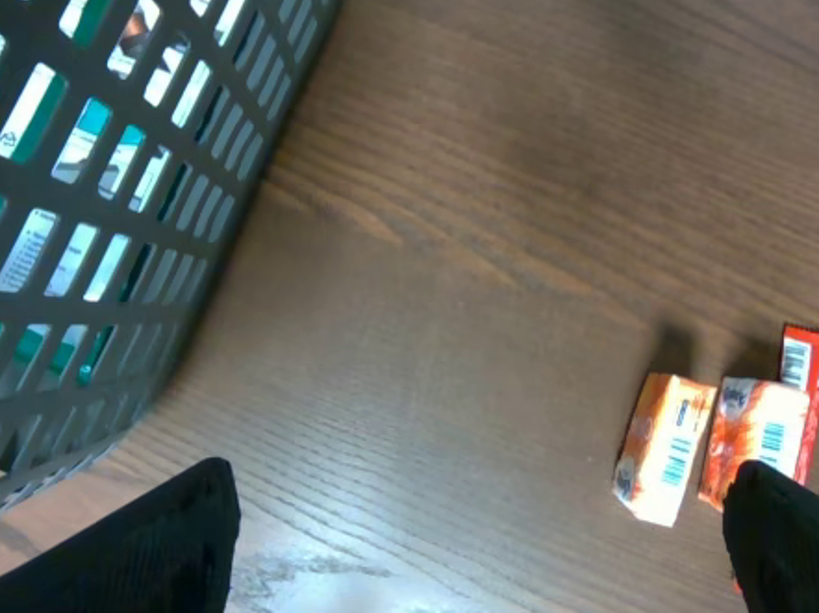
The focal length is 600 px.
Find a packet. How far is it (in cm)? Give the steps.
Position in the image: (671, 412)
Edges: (639, 517), (682, 379)
Apparent size = sqrt((682 - 639)^2 + (517 - 379)^2) = 145 px
Physical size: about 7.3 cm
Distance = focal length * physical size / apparent size = 600 * 7.3 / 145 = 30.2 cm
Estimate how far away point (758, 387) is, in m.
0.316
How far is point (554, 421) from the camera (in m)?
0.358
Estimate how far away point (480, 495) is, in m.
0.352
